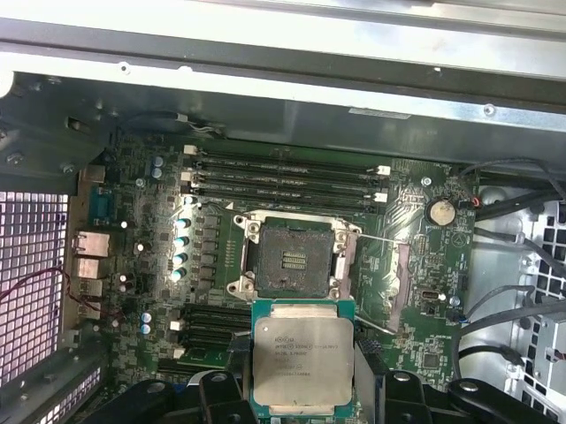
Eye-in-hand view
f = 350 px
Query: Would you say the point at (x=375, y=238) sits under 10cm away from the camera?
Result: nope
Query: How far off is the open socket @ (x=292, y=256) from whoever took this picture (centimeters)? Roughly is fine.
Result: about 28cm
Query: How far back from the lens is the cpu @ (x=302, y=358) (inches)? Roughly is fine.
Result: about 6in
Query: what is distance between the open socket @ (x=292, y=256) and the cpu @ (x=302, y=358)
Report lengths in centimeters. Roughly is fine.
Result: about 13cm
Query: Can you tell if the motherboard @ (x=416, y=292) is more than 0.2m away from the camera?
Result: yep
